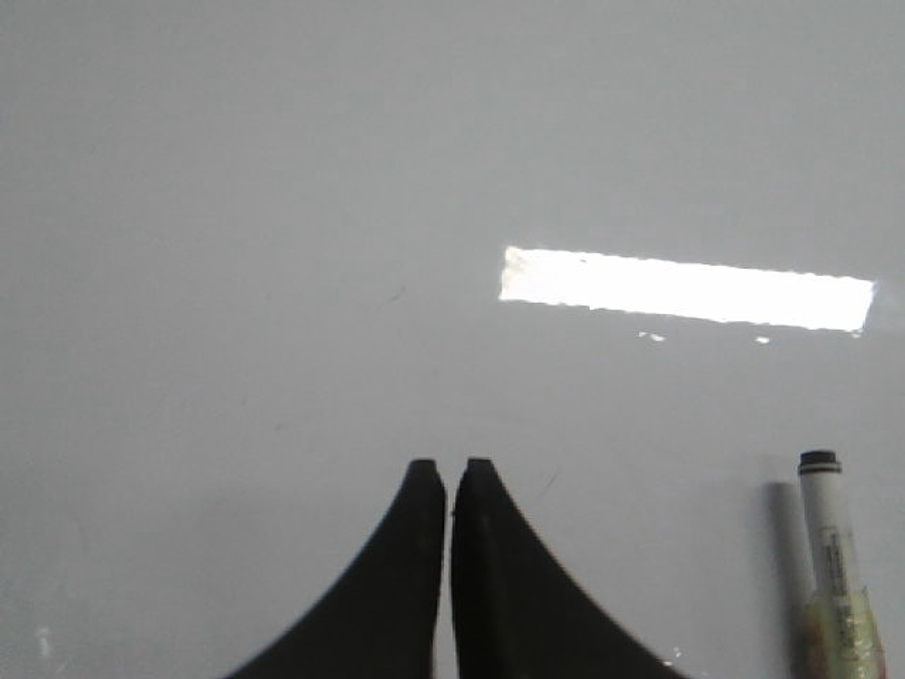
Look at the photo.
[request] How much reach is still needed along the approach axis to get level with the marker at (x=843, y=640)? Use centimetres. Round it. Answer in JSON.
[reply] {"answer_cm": 9}
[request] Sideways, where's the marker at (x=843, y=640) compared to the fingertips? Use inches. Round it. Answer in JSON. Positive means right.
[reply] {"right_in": 5}
